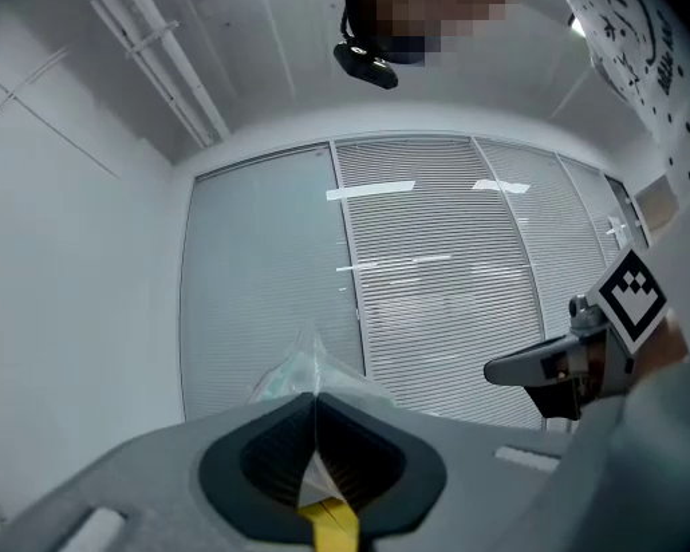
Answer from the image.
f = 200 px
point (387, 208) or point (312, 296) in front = Point (312, 296)
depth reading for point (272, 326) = 981 mm
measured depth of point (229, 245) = 1117 mm
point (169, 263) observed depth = 1064 mm
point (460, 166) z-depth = 1307 mm
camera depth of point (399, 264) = 1084 mm
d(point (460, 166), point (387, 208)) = 706 mm
